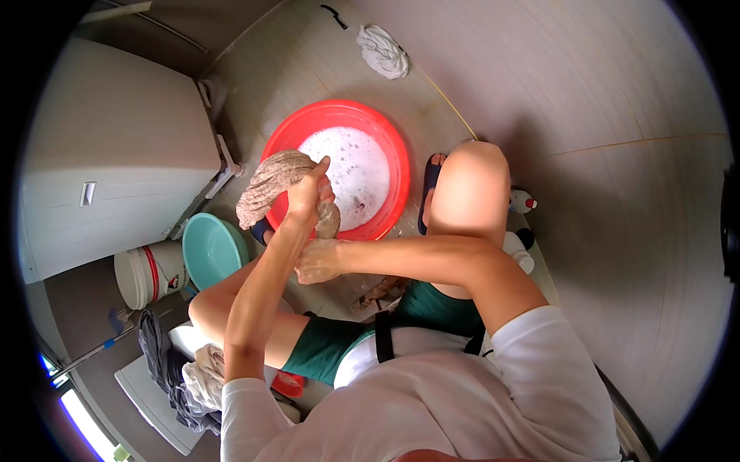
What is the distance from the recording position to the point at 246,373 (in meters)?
0.224

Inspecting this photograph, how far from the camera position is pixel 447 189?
29.4cm

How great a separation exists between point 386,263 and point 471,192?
0.487 ft

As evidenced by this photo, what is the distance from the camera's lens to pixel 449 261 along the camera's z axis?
0.269 m

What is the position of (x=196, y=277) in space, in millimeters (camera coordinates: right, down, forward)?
(-842, 245, 828)

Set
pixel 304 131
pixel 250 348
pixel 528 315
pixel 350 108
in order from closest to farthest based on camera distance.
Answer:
pixel 528 315
pixel 250 348
pixel 350 108
pixel 304 131

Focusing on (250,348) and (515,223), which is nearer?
(250,348)

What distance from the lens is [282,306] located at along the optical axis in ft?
2.854

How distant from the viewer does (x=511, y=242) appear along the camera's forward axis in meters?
0.557

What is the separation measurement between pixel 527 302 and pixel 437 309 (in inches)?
8.79

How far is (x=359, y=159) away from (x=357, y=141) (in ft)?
0.198

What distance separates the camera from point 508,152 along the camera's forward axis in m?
0.576

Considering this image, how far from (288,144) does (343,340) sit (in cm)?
61.6

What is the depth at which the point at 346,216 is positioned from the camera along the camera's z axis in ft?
2.540

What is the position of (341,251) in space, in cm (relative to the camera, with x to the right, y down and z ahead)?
(-6.0, 4.3, 37.2)

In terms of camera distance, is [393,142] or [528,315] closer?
[528,315]

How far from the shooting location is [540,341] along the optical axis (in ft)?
0.489

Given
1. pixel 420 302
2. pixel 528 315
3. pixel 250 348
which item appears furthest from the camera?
pixel 420 302

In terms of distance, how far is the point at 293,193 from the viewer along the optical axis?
34.4cm

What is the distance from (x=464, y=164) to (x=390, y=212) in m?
0.397

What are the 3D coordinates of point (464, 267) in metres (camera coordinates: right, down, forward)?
(0.097, 0.050, 0.254)

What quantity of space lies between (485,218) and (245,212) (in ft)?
1.238

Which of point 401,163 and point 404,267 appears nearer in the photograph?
point 404,267
